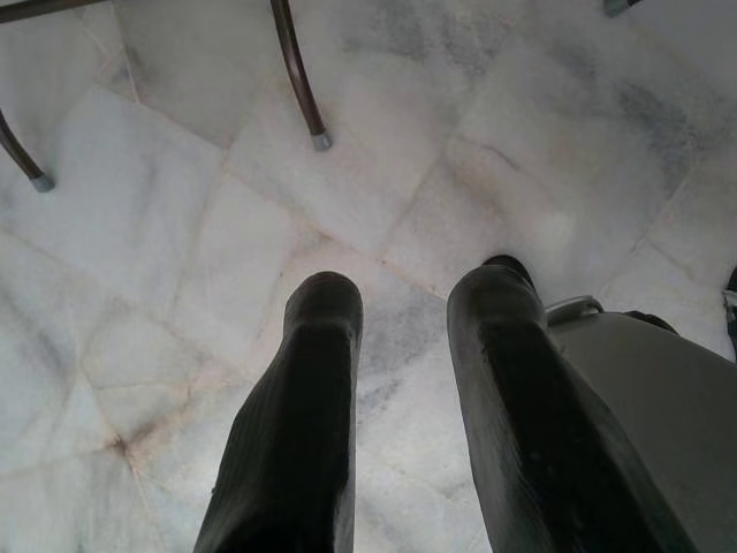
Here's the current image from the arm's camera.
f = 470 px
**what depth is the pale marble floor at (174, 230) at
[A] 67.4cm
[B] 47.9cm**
A

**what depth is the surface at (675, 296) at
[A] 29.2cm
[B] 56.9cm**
B

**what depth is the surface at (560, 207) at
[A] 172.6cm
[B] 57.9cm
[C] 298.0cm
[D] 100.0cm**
B

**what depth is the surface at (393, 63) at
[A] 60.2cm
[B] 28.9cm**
A

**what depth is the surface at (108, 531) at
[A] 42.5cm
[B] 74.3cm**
B

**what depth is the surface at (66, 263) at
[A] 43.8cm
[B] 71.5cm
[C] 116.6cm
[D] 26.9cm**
B

